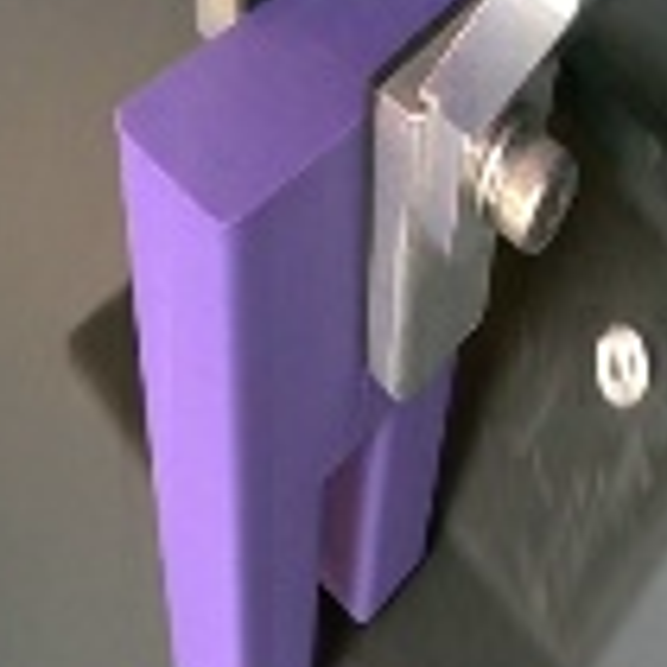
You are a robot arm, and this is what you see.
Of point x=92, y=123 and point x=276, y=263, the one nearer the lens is point x=276, y=263.
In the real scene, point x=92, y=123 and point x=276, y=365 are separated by sixteen centimetres, point to point.
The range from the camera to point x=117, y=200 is twenty-seven centimetres.
